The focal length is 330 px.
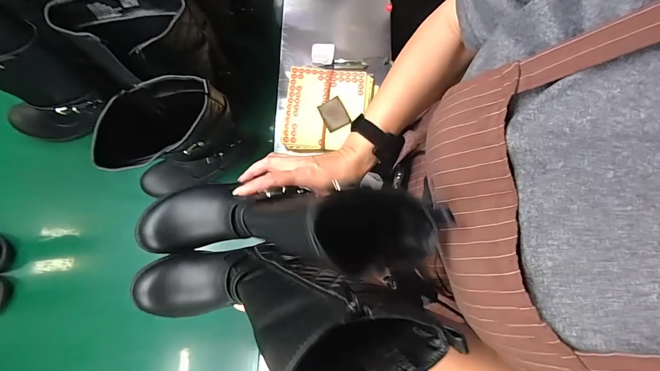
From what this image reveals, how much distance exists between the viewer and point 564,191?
20.6cm

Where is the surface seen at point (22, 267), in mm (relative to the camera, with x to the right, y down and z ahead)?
(-649, 173, 686)

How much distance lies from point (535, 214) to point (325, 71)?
1.834ft

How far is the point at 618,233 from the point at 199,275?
376mm

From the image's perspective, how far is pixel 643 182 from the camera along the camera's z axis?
16.9cm

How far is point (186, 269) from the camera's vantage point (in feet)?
1.231

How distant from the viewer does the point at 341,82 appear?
26.90 inches

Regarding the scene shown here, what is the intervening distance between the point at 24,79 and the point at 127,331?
1.708 ft

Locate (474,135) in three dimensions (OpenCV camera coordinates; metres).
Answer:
(0.109, -0.038, 0.246)

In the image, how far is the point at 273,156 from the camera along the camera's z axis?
423mm

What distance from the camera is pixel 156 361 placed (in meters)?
0.680

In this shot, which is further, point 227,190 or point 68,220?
point 68,220

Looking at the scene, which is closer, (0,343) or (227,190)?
(227,190)

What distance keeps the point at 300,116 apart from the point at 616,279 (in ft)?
1.849

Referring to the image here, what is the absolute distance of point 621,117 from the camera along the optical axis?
0.175m

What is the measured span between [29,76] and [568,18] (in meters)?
0.732

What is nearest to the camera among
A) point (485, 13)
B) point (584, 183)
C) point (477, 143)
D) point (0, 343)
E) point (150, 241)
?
point (584, 183)

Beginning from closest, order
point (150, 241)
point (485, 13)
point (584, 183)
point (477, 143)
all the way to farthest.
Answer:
point (584, 183)
point (477, 143)
point (485, 13)
point (150, 241)

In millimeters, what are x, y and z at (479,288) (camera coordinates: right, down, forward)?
(113, 78, 246)

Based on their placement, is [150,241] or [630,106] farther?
[150,241]

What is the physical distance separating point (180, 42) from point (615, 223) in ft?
1.655

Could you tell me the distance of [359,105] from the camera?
2.211 ft

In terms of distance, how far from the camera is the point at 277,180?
0.386 m
